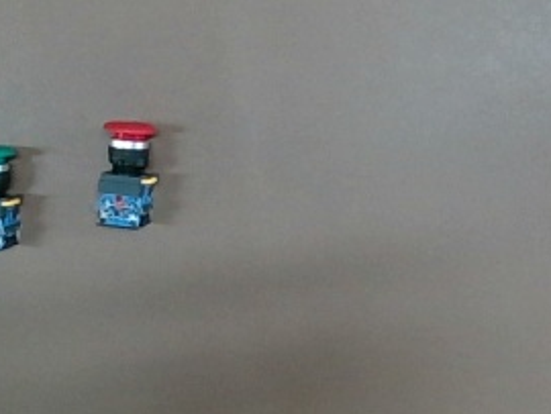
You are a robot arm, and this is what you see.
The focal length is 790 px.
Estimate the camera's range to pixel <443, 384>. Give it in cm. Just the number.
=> 60.2
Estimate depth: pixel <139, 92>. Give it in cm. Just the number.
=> 62.3
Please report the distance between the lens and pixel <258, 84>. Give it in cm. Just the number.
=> 60.4
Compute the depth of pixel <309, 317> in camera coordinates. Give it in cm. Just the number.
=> 61.6
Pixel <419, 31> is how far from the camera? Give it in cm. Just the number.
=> 57.7
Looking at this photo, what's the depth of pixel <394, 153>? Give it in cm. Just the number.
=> 59.0
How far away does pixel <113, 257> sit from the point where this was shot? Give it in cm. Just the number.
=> 64.1
